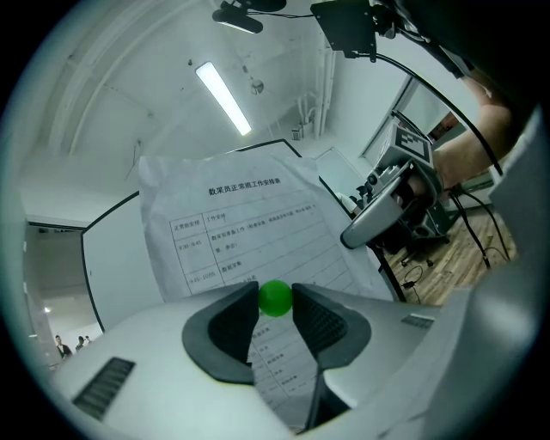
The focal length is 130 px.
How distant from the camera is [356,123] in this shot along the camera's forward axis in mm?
1978

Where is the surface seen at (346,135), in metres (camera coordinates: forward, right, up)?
(2.390, 1.617, 1.886)

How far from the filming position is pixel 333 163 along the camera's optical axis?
103.68 inches

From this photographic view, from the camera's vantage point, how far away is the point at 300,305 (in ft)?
0.314

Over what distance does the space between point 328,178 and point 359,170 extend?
0.736 metres

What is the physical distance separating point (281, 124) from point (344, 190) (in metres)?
2.036

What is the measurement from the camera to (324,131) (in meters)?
2.727

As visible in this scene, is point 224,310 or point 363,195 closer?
point 224,310

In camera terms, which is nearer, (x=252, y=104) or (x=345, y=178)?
(x=252, y=104)

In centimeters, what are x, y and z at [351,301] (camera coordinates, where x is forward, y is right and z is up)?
(6.4, 4.7, -5.0)

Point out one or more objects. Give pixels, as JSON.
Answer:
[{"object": "paper", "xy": [241, 218]}]

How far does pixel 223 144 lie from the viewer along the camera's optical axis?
2396 millimetres

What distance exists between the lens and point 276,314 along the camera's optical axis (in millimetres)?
105

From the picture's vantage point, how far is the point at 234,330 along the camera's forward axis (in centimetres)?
6.8

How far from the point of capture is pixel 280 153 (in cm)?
61.5

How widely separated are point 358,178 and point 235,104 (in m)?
2.658

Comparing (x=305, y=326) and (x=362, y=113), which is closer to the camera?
(x=305, y=326)

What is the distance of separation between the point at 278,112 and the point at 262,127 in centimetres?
47.5
